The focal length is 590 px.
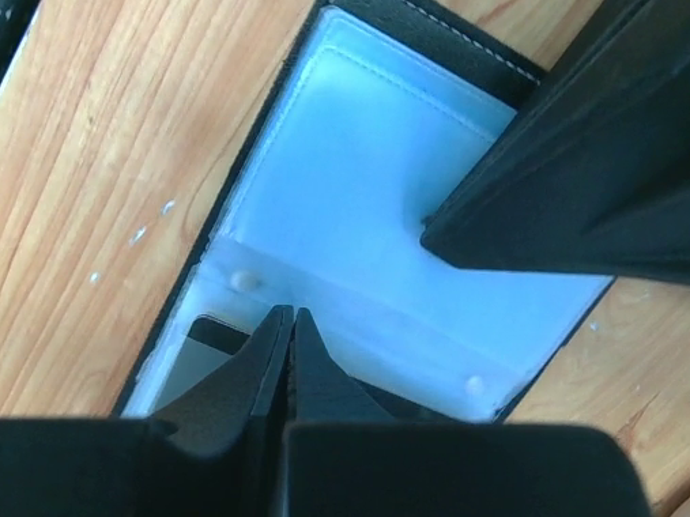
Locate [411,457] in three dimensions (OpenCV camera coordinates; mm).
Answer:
(4, 11, 33)

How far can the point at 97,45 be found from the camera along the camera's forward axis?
0.423 feet

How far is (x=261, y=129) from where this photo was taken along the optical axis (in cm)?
14.0

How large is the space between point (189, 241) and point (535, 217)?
8.3 centimetres

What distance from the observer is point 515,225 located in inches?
4.99

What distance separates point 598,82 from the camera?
0.316 ft

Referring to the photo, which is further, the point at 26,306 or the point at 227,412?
the point at 26,306

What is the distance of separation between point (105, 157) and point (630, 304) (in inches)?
5.82

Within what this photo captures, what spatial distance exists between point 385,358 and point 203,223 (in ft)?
0.20

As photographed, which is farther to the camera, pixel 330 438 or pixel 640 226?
pixel 640 226

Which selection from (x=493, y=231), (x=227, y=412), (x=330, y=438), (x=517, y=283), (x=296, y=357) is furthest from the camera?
(x=517, y=283)

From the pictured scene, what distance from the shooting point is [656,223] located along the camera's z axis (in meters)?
0.11

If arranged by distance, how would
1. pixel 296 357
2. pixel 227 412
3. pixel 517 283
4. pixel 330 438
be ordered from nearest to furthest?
pixel 330 438, pixel 227 412, pixel 296 357, pixel 517 283

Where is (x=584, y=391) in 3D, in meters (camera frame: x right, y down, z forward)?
(0.072, 0.040, 0.180)

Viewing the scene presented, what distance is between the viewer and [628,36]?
0.10 m

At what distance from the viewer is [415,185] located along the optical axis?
0.15m

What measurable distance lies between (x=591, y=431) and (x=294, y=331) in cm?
9.2

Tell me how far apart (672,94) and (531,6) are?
0.06 meters

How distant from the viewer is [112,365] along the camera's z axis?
0.519ft

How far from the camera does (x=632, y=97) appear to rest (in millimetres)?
91

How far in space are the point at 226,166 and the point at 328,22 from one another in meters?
0.04

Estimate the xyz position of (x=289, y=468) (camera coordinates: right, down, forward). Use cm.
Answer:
(-0.3, 1.2, 3.2)

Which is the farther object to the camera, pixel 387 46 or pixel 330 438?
pixel 387 46
